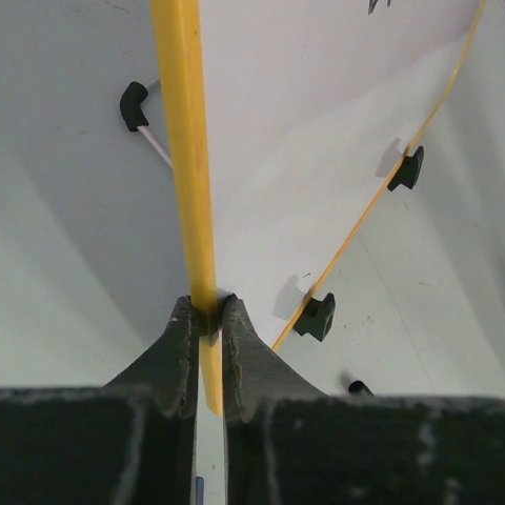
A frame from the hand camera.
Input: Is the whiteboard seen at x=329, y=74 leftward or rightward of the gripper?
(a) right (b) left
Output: a
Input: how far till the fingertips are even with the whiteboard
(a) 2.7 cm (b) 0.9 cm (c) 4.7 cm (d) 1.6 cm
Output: c
